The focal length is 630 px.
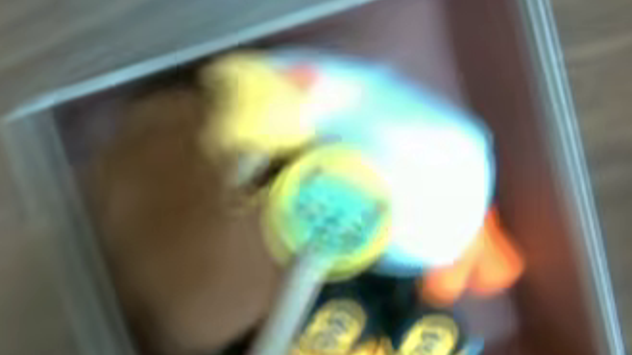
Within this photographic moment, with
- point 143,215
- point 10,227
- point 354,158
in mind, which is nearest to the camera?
point 143,215

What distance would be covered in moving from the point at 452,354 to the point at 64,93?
209 millimetres

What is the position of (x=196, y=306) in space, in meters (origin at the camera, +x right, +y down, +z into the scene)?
(-0.047, 0.051, 0.241)

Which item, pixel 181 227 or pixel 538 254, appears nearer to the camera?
pixel 181 227

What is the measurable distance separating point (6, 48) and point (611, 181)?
0.317 metres

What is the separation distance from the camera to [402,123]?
262 mm

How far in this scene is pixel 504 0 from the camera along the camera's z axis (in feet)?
0.863

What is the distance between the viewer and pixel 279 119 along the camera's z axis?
0.243m

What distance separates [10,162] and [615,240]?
321 mm

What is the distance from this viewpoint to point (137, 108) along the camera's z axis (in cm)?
24.4

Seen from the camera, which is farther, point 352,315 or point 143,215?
point 352,315

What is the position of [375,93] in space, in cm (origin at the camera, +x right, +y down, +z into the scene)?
(2.3, -3.4, 26.1)

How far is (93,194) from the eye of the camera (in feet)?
0.752

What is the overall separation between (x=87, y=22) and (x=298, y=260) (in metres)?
0.156

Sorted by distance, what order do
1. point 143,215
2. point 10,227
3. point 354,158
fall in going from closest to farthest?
1. point 143,215
2. point 354,158
3. point 10,227

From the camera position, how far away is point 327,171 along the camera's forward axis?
9.77 inches

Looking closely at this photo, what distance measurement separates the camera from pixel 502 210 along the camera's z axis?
32.3 centimetres

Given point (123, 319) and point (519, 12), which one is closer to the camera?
point (123, 319)

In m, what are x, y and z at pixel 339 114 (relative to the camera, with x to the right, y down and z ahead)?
(0.008, -0.025, 0.252)

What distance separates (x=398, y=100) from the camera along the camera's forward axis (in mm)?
265

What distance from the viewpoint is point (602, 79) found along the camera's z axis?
0.339m

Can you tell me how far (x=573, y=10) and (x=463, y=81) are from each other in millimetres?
67

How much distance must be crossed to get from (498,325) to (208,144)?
0.636 feet
